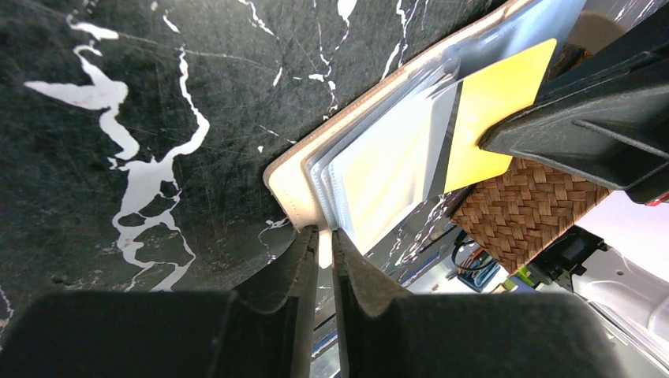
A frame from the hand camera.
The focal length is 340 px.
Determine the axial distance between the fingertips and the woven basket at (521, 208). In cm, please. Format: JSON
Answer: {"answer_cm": 9.3}
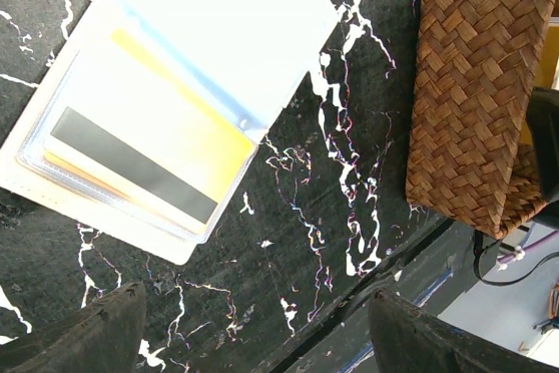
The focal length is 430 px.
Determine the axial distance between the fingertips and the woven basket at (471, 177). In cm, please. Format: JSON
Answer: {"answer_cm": 13.4}
